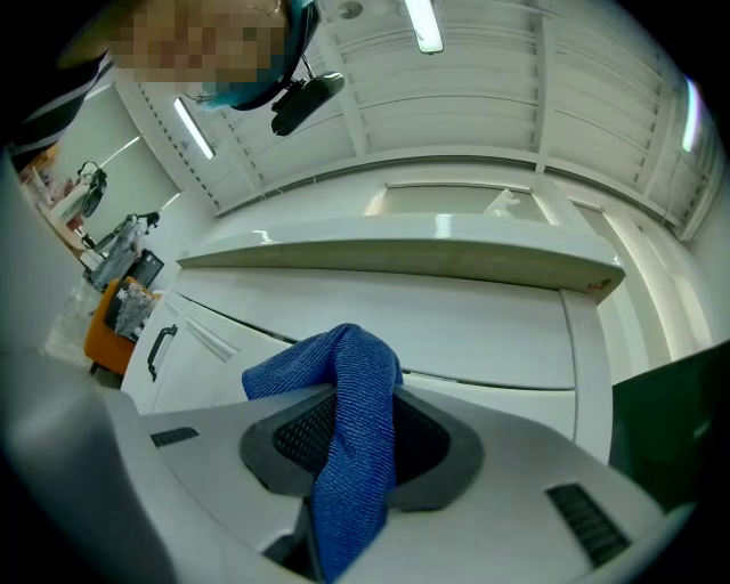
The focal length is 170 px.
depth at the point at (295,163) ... 2.052 m
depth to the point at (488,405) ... 0.092 m
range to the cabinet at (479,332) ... 0.124 m
